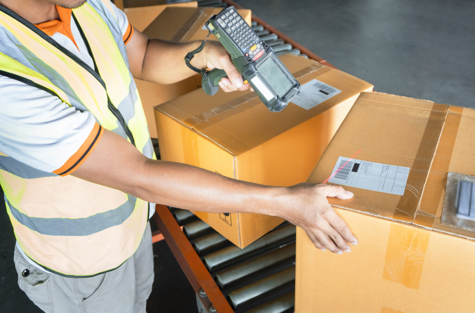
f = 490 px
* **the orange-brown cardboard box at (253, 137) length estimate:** 46.8cm
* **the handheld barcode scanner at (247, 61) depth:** 93.8cm
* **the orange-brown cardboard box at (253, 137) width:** 28.9cm
